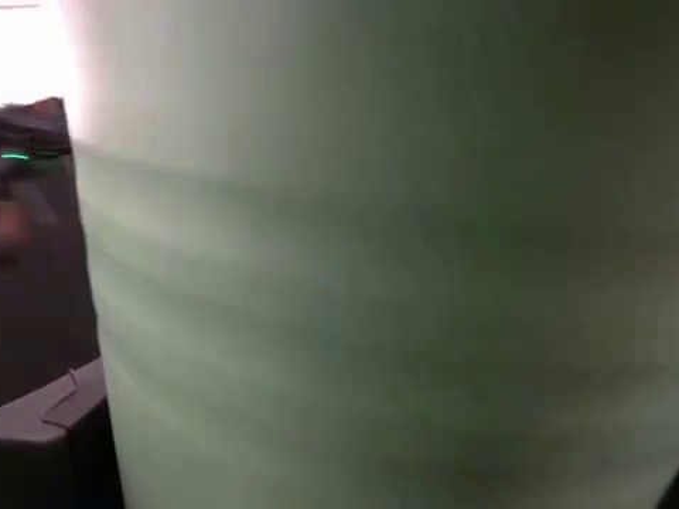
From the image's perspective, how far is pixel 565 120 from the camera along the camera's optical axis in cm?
4.2

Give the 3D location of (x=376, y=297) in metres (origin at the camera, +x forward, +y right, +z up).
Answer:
(0.046, 0.004, -0.004)

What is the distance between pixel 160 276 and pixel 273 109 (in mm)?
24

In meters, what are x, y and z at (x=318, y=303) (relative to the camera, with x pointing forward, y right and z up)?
(0.046, -0.002, -0.005)

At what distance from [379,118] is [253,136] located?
0.038 feet

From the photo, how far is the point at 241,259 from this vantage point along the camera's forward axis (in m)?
0.046

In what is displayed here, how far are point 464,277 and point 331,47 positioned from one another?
2.5 centimetres

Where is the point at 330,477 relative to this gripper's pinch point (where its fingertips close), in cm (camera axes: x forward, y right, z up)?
(-5.8, -0.1, -0.6)

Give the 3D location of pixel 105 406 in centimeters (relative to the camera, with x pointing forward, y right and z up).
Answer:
(6.3, -3.4, -2.2)

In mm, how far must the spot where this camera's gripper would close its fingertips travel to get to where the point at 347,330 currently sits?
64

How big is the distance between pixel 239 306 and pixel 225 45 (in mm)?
26

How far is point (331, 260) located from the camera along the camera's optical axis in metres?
0.045

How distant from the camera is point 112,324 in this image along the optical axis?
6.0cm

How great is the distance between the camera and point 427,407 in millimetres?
49

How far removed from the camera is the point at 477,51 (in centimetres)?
4.0

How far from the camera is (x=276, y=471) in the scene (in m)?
0.052

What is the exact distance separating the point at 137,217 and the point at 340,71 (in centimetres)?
2.8

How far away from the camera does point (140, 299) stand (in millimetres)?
54

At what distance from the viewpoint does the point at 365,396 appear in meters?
0.049

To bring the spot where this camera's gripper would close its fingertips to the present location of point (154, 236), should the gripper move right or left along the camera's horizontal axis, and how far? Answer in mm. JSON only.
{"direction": "left", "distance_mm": 21}
